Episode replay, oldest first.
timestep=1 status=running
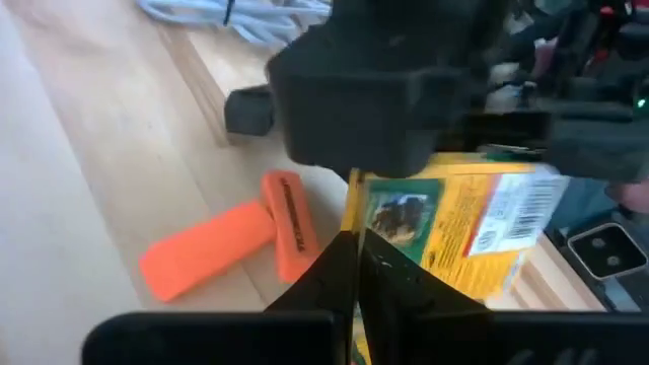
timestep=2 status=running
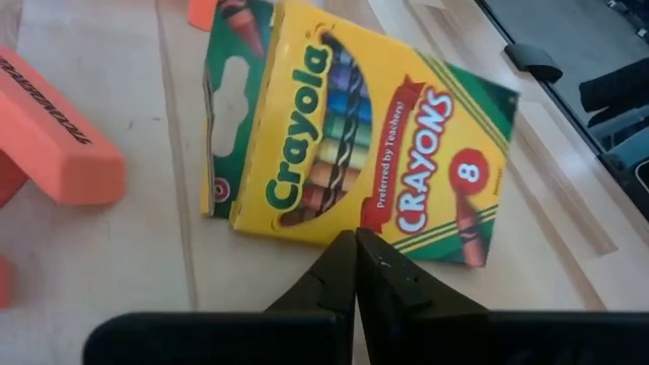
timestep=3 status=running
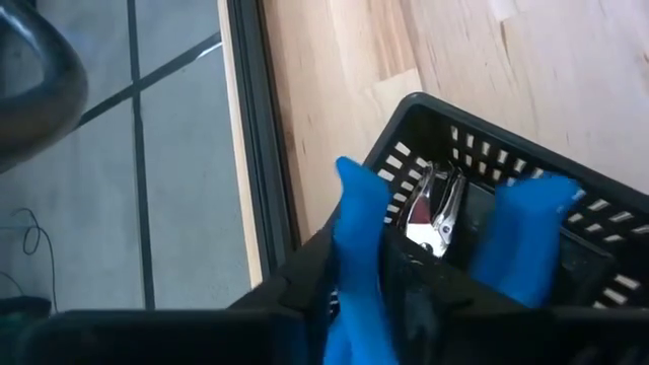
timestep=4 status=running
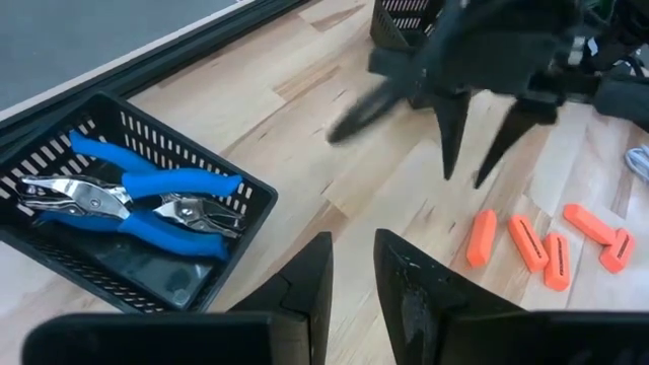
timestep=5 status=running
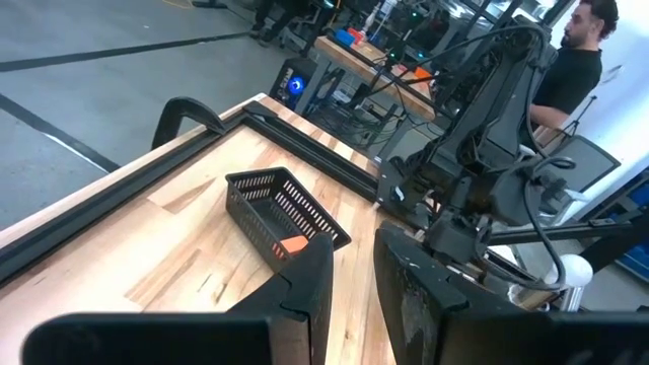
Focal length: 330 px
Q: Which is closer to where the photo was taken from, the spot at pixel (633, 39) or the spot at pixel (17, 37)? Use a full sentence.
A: Comparing the spot at pixel (633, 39) with the spot at pixel (17, 37), the nearer to the camera is the spot at pixel (17, 37).
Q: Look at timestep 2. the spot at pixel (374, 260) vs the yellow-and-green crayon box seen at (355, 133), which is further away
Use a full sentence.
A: Between the spot at pixel (374, 260) and the yellow-and-green crayon box seen at (355, 133), the one lying at greater depth is the yellow-and-green crayon box seen at (355, 133).
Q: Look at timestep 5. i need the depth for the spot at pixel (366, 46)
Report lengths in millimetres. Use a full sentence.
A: The spot at pixel (366, 46) appears at a camera distance of 2139 mm.
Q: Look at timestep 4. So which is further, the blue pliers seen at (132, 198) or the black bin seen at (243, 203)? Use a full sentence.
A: Of the pair the blue pliers seen at (132, 198) and the black bin seen at (243, 203), the one farther out is the black bin.
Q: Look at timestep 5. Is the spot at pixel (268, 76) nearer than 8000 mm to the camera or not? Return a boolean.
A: true
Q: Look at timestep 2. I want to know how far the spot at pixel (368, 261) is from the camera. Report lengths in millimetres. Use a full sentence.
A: The range from the camera to the spot at pixel (368, 261) is 82 mm.
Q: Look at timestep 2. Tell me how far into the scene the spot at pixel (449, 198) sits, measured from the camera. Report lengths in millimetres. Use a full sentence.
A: The distance between the lens and the spot at pixel (449, 198) is 139 mm.
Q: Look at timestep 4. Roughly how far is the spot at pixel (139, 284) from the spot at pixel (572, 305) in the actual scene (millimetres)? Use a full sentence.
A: Going straight from the spot at pixel (139, 284) to the spot at pixel (572, 305) covers 400 mm.
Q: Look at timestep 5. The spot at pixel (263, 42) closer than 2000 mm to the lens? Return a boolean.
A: false
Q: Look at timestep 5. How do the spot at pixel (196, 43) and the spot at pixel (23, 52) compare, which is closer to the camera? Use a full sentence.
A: When the spot at pixel (196, 43) and the spot at pixel (23, 52) are compared by distance to the camera, the closer is the spot at pixel (23, 52).
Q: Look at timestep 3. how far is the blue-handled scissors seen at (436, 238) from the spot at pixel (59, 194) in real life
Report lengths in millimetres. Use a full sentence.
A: distance from the spot at pixel (59, 194) to the blue-handled scissors seen at (436, 238) is roughly 2563 mm
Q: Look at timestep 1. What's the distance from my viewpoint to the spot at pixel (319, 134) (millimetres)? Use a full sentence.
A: The spot at pixel (319, 134) is at a depth of 92 mm.
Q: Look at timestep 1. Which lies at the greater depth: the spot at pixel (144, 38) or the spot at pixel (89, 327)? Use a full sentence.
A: Out of the spot at pixel (144, 38) and the spot at pixel (89, 327), the one further from the camera is the spot at pixel (144, 38).
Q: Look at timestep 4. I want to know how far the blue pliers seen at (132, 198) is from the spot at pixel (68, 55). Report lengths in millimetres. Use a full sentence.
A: A string stretched from the blue pliers seen at (132, 198) to the spot at pixel (68, 55) would measure 1444 mm.
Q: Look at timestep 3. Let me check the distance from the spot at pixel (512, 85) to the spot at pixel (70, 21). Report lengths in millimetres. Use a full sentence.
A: The segment joining the spot at pixel (512, 85) and the spot at pixel (70, 21) has a length of 2987 mm.
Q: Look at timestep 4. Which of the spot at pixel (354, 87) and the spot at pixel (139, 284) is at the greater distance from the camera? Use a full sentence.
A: Comparing how far the spot at pixel (354, 87) and the spot at pixel (139, 284) are from the camera, the farther is the spot at pixel (354, 87).
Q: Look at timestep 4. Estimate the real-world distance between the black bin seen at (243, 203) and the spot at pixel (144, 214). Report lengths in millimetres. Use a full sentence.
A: The distance of the black bin seen at (243, 203) from the spot at pixel (144, 214) is about 70 mm.
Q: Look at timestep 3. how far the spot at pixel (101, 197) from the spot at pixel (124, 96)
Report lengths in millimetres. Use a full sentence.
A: The distance of the spot at pixel (101, 197) from the spot at pixel (124, 96) is about 577 mm.
